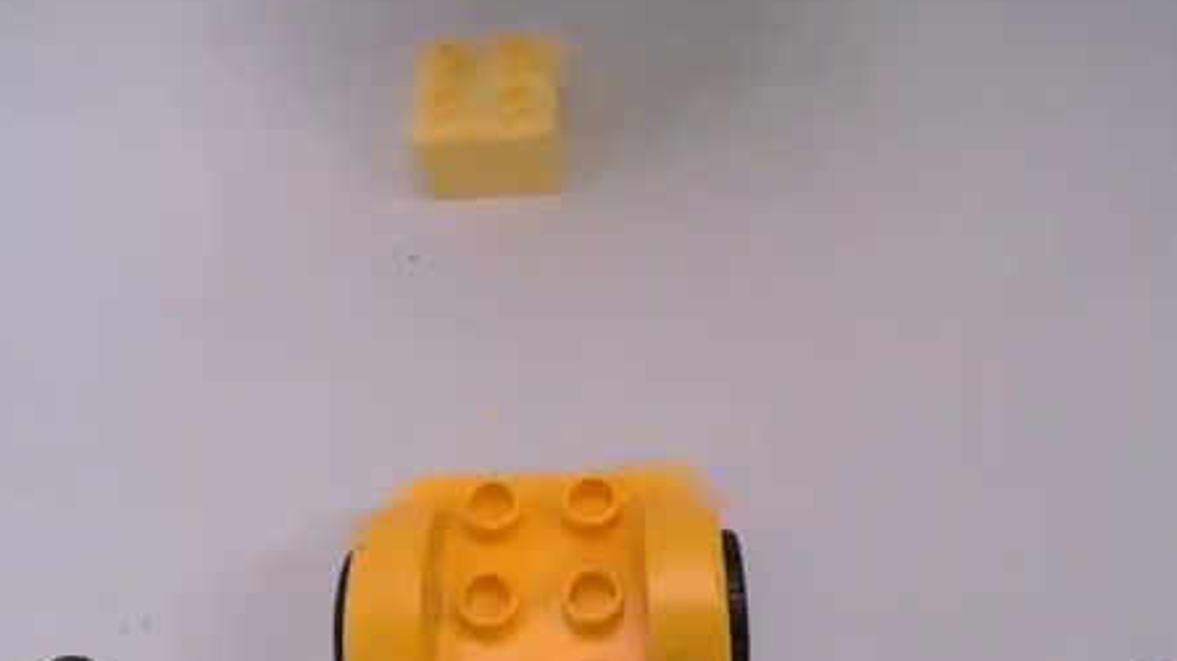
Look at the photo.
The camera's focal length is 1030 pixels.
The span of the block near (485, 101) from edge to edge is 3.3cm.
